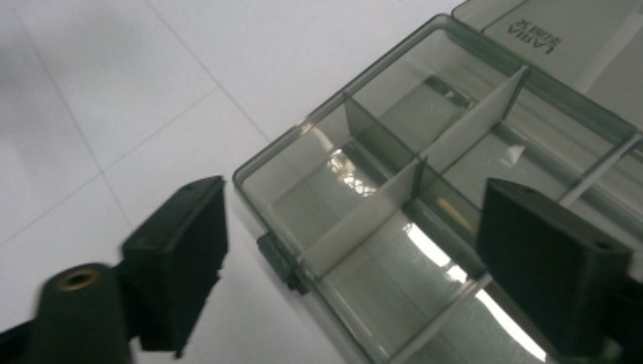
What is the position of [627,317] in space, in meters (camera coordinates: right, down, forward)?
(0.053, 0.024, 0.061)

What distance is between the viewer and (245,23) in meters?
0.252

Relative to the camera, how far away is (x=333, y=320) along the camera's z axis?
0.530ft

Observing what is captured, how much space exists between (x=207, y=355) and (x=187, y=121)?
0.138m

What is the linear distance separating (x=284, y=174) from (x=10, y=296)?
0.554 feet

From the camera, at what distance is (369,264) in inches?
6.57

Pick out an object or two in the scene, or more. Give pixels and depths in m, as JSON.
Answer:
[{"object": "compartment box", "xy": [432, 223], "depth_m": 0.169}, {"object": "lid", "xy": [548, 36], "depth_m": 0.184}]

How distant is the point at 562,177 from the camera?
0.551 ft

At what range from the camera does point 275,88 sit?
22.3 centimetres

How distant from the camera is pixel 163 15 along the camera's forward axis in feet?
0.894

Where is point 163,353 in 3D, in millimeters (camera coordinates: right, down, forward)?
(-76, 83, 169)

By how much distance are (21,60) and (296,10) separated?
0.739ft

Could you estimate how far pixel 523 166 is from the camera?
17.3cm

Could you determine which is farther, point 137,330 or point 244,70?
point 244,70

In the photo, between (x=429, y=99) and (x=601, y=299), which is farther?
(x=429, y=99)

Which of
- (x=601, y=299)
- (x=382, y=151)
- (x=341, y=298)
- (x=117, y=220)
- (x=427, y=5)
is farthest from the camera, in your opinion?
(x=427, y=5)

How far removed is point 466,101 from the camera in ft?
0.637

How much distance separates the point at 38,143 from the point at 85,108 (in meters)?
0.039
